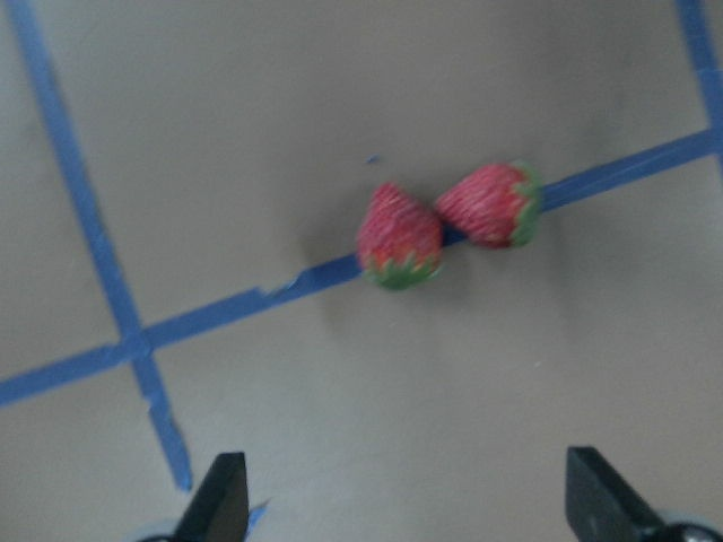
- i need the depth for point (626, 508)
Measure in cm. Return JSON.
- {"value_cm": 11.2}
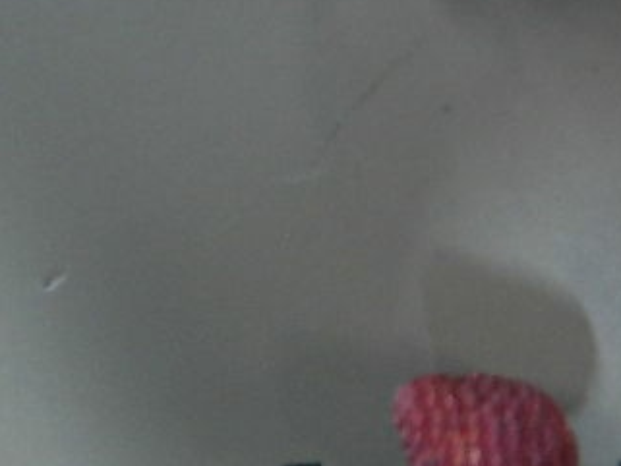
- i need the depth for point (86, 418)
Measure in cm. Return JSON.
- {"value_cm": 20.3}
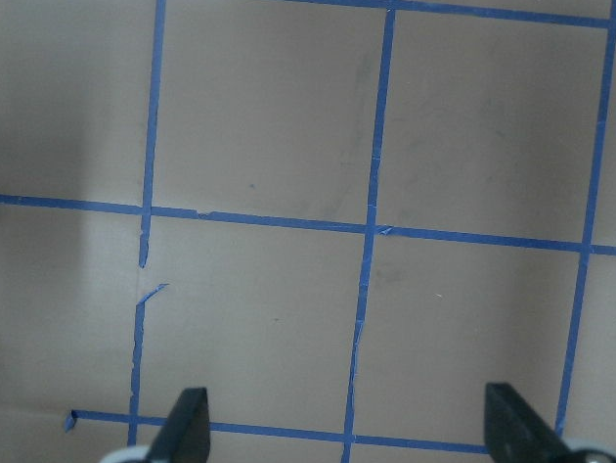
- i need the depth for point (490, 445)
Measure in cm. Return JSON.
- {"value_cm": 14.1}
